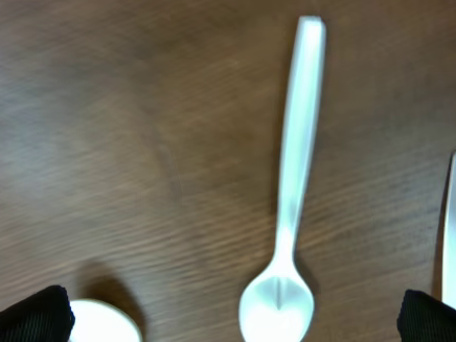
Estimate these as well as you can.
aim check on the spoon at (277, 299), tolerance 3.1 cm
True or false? False.
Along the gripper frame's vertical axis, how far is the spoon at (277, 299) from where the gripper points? Go 5.5 cm down.
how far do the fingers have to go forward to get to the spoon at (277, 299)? Around 5.9 cm forward.
